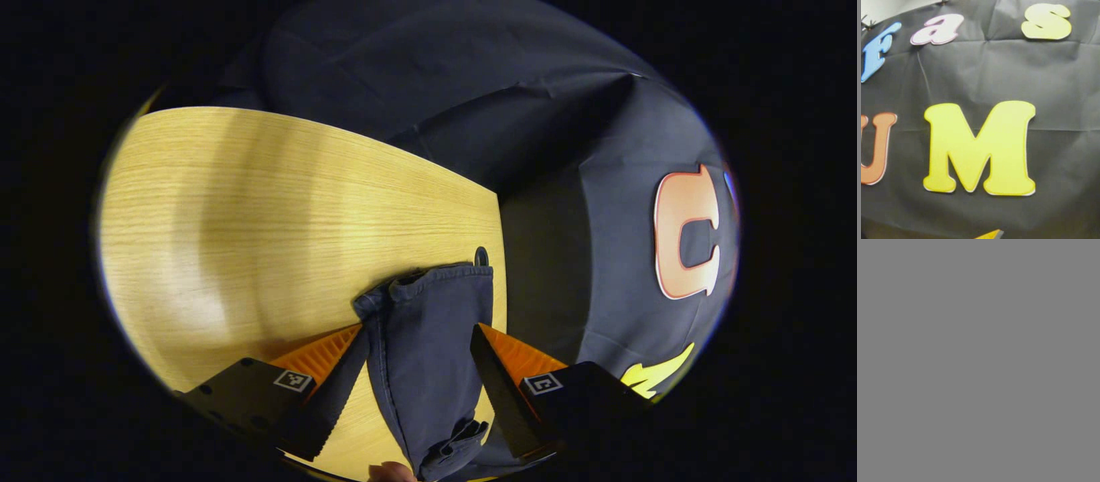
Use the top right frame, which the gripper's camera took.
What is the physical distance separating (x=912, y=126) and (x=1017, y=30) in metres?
0.566

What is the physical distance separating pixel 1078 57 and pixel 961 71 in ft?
1.414

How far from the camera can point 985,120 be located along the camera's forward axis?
0.633 metres

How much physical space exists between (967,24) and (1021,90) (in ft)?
1.492

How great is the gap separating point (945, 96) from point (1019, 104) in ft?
0.851

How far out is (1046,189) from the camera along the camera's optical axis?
1.752 ft

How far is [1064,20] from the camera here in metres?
0.694

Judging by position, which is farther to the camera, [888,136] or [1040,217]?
[888,136]

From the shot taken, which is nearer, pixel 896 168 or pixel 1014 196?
pixel 1014 196

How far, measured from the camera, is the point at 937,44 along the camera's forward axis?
767mm

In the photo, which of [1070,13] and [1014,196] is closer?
[1014,196]

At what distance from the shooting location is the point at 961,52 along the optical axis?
73.4cm

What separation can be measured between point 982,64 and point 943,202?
55.6cm

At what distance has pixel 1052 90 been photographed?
2.014 feet

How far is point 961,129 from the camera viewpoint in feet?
2.112

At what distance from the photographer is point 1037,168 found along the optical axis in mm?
557

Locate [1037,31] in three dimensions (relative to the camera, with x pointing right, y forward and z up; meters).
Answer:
(0.192, 0.703, 0.410)

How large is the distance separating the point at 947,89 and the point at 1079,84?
1.499 ft

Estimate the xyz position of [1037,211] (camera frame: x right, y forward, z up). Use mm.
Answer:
(162, 524, -320)

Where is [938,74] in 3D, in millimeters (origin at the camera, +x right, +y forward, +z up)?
(-168, 719, 192)

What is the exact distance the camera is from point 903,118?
716 mm
